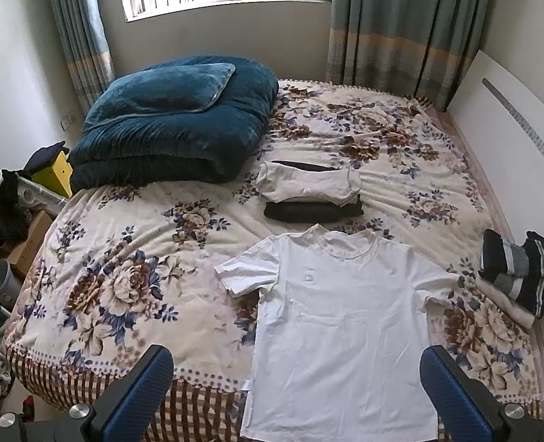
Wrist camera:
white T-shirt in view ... Yes
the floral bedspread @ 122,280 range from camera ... 0.841 m
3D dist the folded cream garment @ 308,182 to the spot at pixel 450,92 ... 1.427 m
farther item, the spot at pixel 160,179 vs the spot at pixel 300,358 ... The spot at pixel 160,179
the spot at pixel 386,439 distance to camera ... 0.538 m
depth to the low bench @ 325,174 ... Low bench not visible
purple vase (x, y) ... Purple vase not found
